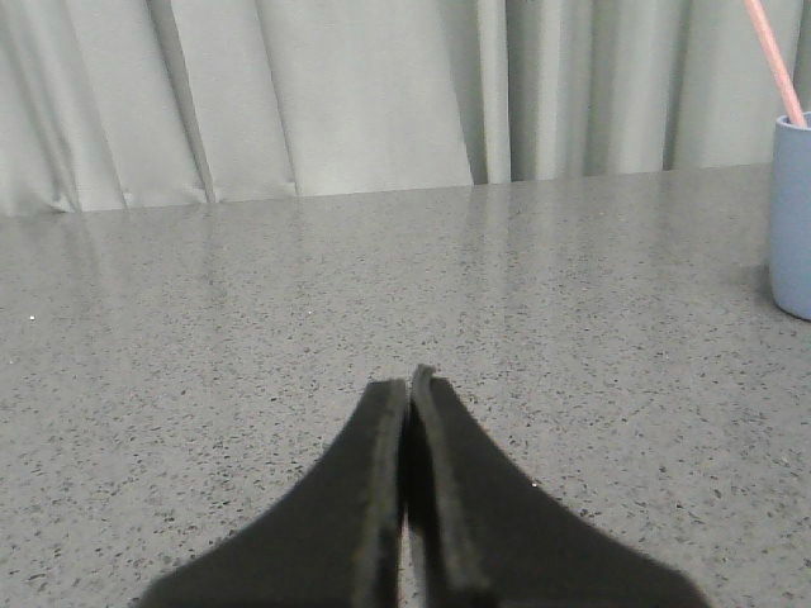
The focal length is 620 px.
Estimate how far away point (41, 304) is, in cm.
43.7
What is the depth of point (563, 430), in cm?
26.7
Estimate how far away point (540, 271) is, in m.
0.437
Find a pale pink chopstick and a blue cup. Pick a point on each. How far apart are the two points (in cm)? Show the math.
Pale pink chopstick: at (787, 95), depth ~ 34.3 cm
Blue cup: at (790, 209), depth ~ 33.2 cm
Difference in the image plane ~ 6.4 cm
Depth difference = 34.3 - 33.2 = 1.1 cm
Distance = sqrt(difference in the image plane**2 + depth difference**2) = sqrt(6.4**2 + 1.1**2) = 6.5 cm
